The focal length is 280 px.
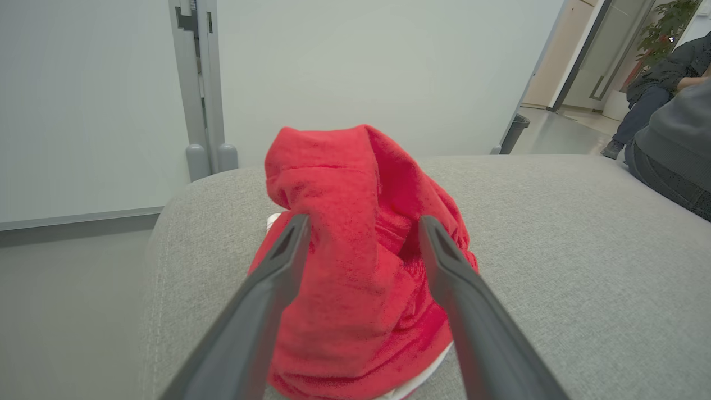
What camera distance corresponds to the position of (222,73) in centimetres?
55.7

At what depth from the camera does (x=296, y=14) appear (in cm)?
55.3

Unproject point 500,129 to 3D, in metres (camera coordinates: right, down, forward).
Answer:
(0.534, -0.259, 1.015)

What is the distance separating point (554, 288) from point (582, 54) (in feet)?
13.268

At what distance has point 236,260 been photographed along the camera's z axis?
8.70 inches

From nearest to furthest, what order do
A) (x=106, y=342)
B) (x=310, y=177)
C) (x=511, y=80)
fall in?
(x=310, y=177), (x=106, y=342), (x=511, y=80)

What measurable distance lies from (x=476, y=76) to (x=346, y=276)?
90.3 centimetres

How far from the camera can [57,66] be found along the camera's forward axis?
0.443 m

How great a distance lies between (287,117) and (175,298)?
536 millimetres

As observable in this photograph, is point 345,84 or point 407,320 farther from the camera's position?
point 345,84

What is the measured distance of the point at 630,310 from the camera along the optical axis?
0.737ft

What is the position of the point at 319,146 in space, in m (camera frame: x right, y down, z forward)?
(-0.017, -0.024, 0.128)

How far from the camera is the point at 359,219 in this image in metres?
0.116

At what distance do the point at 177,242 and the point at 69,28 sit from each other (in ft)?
1.599

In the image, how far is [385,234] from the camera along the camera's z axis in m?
0.145

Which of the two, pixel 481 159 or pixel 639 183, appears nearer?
pixel 481 159

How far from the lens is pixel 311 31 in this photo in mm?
581

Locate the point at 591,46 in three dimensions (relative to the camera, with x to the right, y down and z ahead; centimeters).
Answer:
(264.9, -173.0, 300.8)

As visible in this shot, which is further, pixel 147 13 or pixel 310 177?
pixel 147 13

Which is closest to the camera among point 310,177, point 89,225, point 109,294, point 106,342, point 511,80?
point 310,177

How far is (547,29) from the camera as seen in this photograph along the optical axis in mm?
845

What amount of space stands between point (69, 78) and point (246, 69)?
0.305 meters

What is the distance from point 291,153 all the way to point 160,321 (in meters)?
0.164
